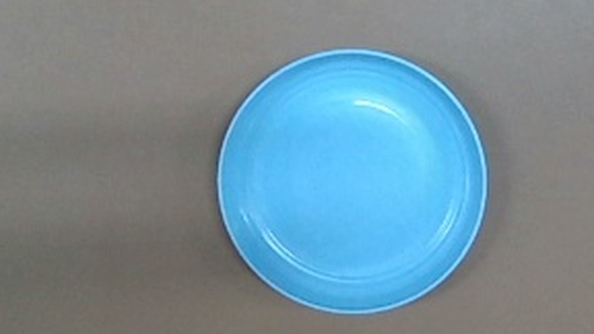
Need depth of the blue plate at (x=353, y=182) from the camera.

23.7 inches.

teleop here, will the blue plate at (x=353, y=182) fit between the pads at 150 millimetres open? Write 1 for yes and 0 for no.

0

